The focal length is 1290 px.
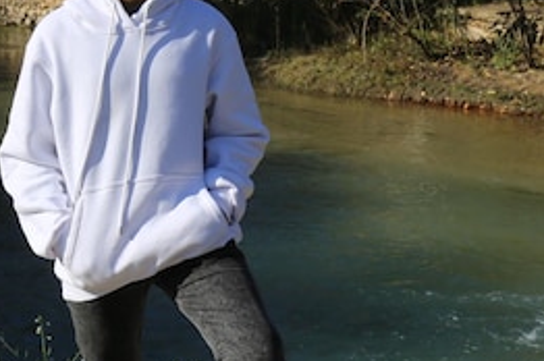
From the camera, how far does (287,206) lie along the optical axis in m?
11.4

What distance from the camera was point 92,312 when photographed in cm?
293

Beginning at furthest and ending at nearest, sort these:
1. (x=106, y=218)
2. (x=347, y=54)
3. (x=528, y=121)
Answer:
(x=347, y=54) → (x=528, y=121) → (x=106, y=218)

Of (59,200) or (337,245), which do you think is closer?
(59,200)

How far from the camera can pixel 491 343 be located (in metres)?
7.93

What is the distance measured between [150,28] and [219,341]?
72 cm

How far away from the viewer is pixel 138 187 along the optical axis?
9.35 ft

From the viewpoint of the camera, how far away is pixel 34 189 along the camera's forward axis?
2861mm

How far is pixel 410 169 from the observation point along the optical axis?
13.2 m

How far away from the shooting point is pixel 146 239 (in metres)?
2.83

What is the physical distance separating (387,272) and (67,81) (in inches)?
265

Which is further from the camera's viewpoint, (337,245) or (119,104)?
(337,245)

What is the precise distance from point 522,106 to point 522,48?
209 cm

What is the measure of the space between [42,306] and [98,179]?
5848 millimetres

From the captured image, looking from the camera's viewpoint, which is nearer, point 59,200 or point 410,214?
point 59,200

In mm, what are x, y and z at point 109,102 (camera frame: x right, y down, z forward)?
(-364, -174, 2869)

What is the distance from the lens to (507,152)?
14.2 metres

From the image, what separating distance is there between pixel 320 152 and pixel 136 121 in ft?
36.7

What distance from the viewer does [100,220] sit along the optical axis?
2834 millimetres

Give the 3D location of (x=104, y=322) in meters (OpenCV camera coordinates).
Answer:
(-0.39, 0.33, 2.94)

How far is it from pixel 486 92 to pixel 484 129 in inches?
74.2

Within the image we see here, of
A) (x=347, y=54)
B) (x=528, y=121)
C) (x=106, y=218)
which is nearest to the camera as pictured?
(x=106, y=218)

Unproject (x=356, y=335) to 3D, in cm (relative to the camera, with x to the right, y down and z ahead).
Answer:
(53, 97, 806)
